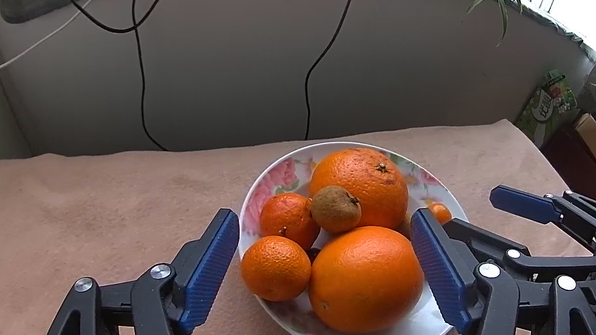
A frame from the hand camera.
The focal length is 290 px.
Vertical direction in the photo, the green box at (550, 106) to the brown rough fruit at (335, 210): down.
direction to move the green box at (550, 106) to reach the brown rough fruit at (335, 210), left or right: left
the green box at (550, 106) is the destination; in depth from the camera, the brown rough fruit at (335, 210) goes farther
